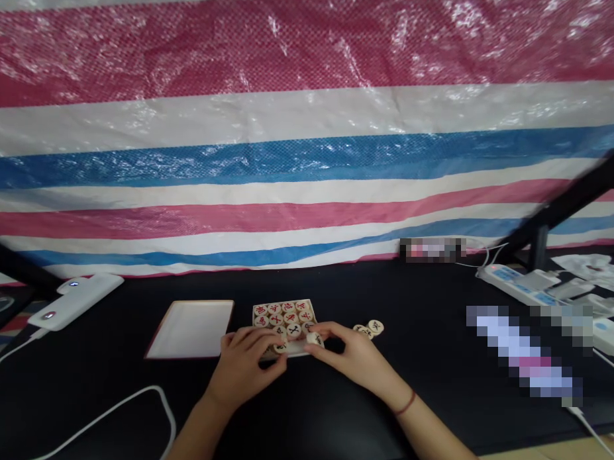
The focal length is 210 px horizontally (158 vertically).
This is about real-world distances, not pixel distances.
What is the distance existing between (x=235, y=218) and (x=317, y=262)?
0.26 meters

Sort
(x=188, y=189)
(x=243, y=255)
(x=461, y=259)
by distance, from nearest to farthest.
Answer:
1. (x=188, y=189)
2. (x=243, y=255)
3. (x=461, y=259)

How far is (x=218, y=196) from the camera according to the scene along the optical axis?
329 mm

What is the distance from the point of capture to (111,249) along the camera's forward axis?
14.45 inches

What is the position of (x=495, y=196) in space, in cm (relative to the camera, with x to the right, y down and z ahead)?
(39.2, -9.4, 47.2)

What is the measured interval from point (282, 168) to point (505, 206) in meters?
0.53

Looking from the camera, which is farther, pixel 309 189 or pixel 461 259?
pixel 461 259

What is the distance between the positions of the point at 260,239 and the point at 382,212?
0.24 metres

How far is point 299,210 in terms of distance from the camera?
36.4cm

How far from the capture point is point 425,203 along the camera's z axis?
1.354ft

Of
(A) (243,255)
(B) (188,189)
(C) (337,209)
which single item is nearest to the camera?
(B) (188,189)

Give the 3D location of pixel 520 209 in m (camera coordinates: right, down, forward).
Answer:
(0.487, -0.061, 0.523)

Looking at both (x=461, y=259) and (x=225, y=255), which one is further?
(x=461, y=259)

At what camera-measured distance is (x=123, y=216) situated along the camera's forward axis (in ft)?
1.05

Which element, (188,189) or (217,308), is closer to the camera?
(188,189)

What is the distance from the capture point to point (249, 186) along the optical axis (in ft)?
1.02

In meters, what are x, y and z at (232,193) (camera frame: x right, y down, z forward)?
(-0.119, -0.077, 0.322)

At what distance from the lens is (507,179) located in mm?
420

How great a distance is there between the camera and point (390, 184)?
1.112ft

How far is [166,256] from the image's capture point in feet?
1.33

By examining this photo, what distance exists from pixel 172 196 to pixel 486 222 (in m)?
0.70

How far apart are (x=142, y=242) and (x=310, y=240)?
1.025 feet

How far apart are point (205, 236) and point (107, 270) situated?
1.093 ft
